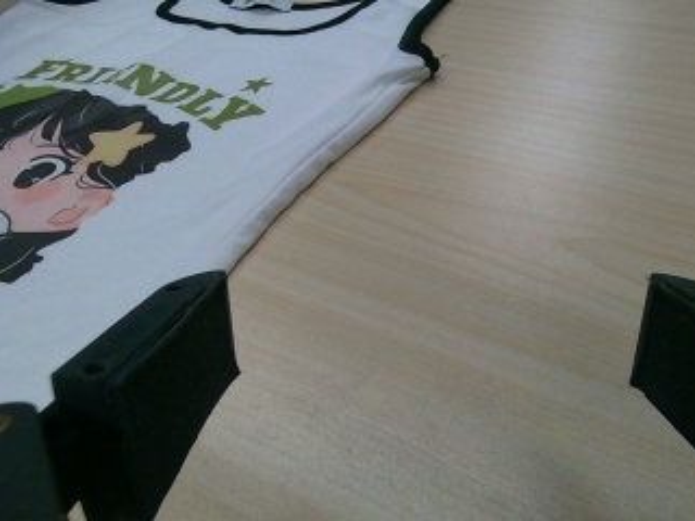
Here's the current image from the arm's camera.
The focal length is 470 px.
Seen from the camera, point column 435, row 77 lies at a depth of 10 inches.
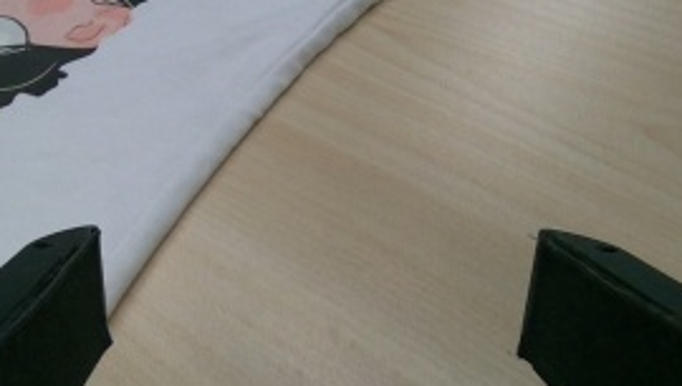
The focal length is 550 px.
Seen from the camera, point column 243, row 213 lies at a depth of 6 inches.
